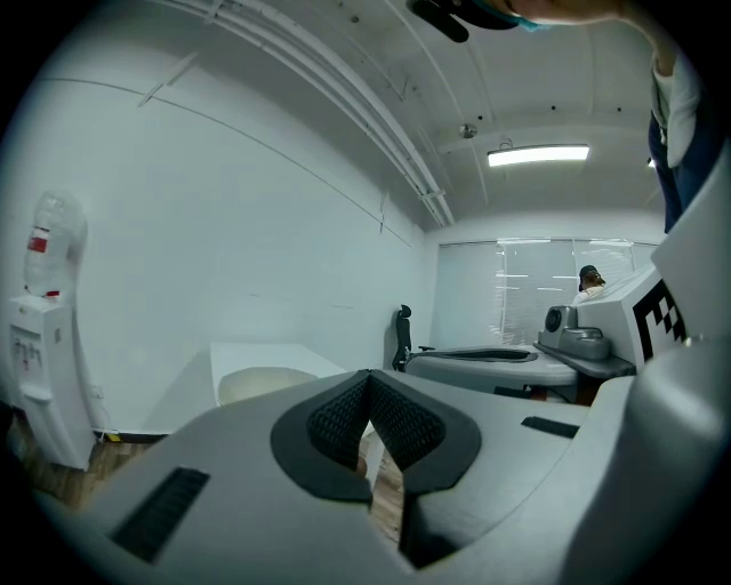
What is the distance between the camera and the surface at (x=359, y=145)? 1.92m
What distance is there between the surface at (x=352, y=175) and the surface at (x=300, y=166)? 0.74m
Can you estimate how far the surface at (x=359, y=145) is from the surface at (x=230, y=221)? 1.97m
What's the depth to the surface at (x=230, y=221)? 0.92m
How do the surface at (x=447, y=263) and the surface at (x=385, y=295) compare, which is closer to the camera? the surface at (x=385, y=295)
